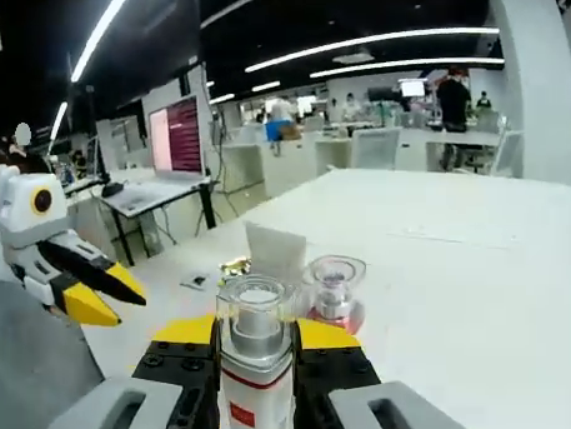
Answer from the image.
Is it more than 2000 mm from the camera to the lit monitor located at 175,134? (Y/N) N
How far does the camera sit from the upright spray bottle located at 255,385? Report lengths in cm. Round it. 10 cm
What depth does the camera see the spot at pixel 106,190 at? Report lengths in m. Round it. 0.74 m
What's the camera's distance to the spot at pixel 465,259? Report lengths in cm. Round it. 41 cm
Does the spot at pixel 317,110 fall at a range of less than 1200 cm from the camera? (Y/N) Y
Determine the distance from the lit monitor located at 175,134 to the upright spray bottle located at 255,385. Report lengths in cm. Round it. 79 cm
